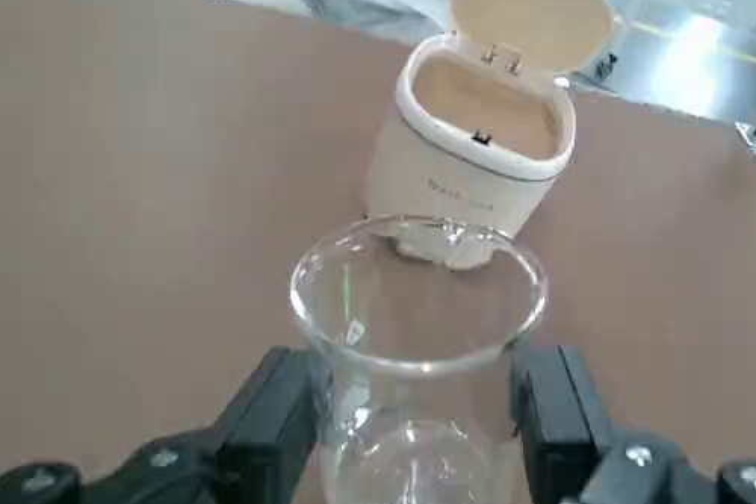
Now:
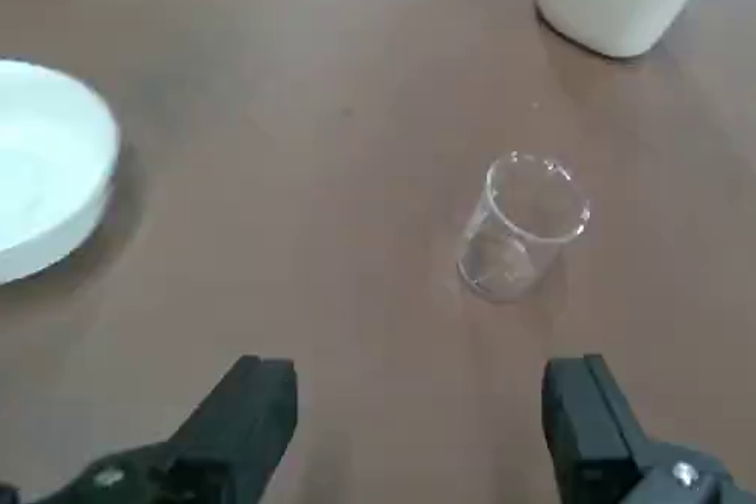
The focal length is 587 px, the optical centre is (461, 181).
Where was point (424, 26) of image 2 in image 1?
[218, 275]
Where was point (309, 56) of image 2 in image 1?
[43, 367]
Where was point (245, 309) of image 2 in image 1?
out of view
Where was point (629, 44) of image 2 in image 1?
[472, 261]
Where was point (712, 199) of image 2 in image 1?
hidden
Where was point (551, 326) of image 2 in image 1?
out of view
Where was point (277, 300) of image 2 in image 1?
out of view
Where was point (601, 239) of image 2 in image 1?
out of view
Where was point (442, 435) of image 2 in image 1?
out of view
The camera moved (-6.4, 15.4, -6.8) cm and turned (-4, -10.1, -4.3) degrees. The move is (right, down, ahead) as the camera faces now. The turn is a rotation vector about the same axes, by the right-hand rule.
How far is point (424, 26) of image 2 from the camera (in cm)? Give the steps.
Same point in image 1: (218, 275)
Lens distortion: small
With the camera's turn undone = (218, 275) rotated by (4, 10.1, 4.3) degrees = (329, 216)
Disparity in y = 216 − 26 = 190 px
Pixels from centre = 216 − 181 = 35 px
Depth = (focal length × move down − pixels from centre × move ahead) ÷ disparity = (587 × 15.4 − 35 × (-6.8)) ÷ 190 = (9039.8 − (-238)) ÷ 190 = 9277.8 ÷ 190 = 48.8 cm
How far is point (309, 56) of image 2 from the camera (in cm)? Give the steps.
Same point in image 1: (43, 367)
Lens distortion: small
With the camera's turn undone = (43, 367) rotated by (4, 10.1, 4.3) degrees = (179, 282)
Disparity in y = 282 − 56 = 226 px
Pixels from centre = 282 − 181 = 101 px
Depth = (focal length × move down − pixels from centre × move ahead) ÷ disparity = (587 × 15.4 − 101 × (-6.8)) ÷ 226 = (9039.8 − (-686.8)) ÷ 226 = 9726.6 ÷ 226 = 43.0 cm
